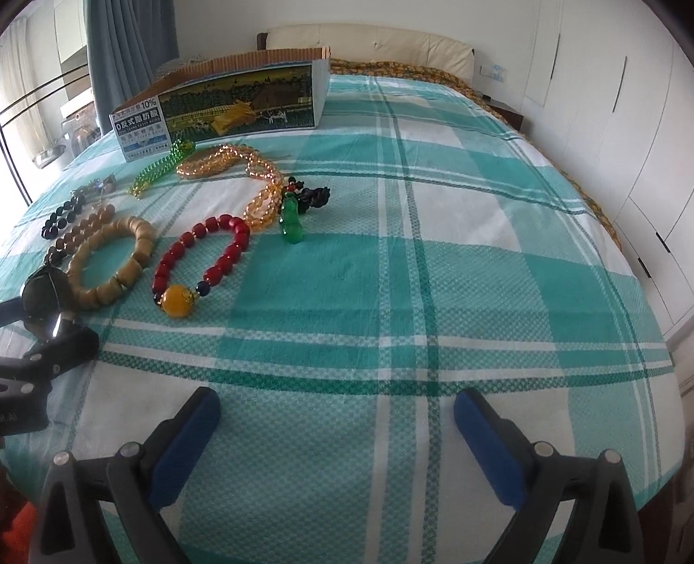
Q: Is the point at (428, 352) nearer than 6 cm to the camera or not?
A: No.
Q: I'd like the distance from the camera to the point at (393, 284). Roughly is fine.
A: 15 cm.
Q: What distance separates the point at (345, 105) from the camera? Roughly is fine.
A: 37 cm.
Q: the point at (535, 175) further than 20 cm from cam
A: Yes.
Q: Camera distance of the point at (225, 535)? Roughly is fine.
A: 7 cm.
